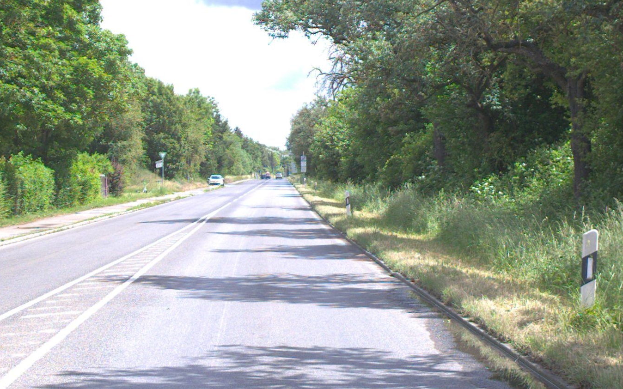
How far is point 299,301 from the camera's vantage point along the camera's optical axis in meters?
19.4

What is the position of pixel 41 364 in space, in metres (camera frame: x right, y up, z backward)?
(-2.21, -1.38, -12.87)

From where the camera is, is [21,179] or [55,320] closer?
[55,320]

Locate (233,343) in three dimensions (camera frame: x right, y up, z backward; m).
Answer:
(-0.73, -1.37, -14.71)

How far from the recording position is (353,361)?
1331cm

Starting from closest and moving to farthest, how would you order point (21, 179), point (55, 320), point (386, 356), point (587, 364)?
point (587, 364), point (386, 356), point (55, 320), point (21, 179)

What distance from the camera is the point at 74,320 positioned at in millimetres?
16873

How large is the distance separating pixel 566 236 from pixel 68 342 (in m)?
13.7

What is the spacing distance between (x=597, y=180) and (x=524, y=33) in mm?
3630

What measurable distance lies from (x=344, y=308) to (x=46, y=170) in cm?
5189

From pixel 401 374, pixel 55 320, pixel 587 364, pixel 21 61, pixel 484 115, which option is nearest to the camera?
pixel 587 364

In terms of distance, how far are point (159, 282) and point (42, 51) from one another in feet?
106

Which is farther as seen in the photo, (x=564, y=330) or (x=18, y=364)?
(x=564, y=330)

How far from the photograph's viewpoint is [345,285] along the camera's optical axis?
898 inches

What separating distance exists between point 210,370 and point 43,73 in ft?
147

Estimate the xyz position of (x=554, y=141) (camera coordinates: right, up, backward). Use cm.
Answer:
(643, 139, -4222)

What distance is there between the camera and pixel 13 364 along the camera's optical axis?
12962mm

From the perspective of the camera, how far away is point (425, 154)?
62945 millimetres

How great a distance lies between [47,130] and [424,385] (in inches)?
2558

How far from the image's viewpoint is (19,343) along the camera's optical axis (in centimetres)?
1462

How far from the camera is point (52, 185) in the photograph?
69.3m

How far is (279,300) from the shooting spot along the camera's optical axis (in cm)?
1986

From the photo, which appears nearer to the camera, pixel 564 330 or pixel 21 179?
pixel 564 330
